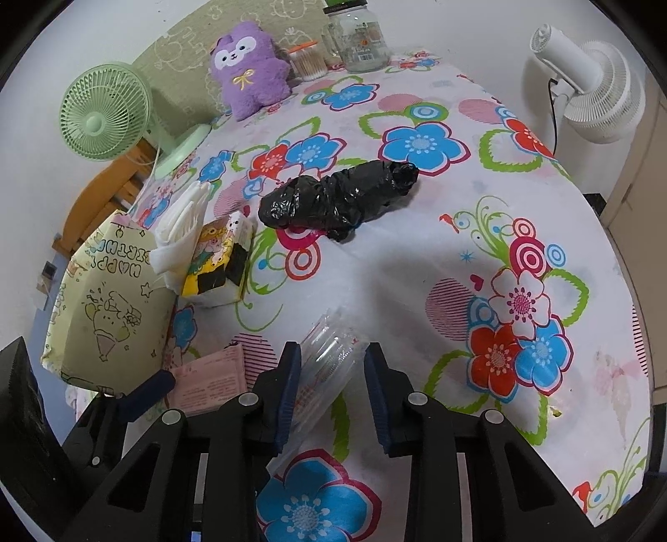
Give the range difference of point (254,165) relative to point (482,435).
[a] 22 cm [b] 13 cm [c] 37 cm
a
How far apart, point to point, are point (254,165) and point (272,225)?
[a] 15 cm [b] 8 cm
a
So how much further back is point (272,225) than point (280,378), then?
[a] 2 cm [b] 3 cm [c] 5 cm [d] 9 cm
d
